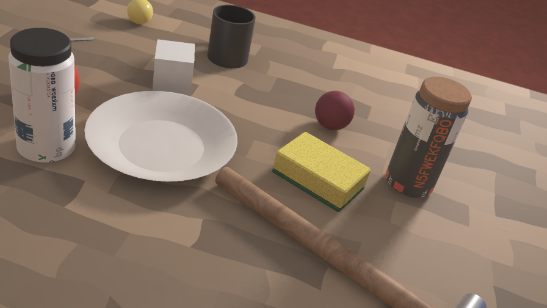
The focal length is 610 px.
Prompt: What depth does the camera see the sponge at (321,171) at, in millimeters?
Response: approx. 748 millimeters

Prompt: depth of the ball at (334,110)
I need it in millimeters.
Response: approx. 849 millimeters

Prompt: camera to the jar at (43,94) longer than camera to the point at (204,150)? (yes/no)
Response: no

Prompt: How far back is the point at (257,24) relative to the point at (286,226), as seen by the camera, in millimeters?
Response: approx. 430 millimeters

